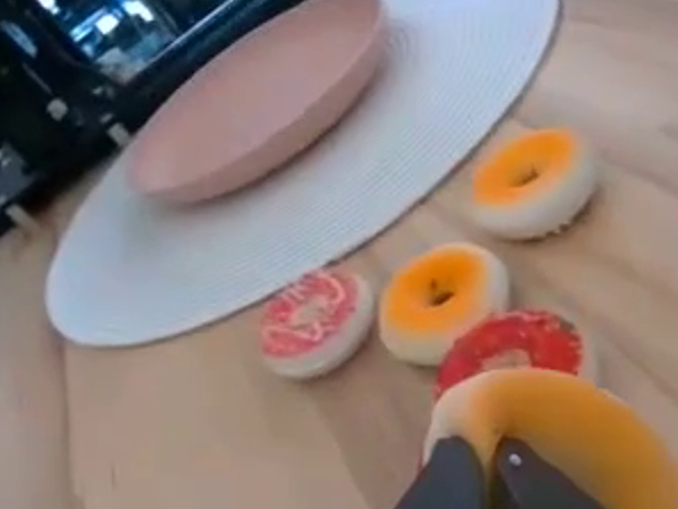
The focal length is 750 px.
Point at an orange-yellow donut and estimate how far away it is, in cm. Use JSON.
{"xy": [446, 293], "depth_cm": 26.0}
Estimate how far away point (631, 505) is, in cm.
10.7
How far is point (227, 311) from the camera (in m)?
0.35
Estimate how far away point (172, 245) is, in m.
0.43
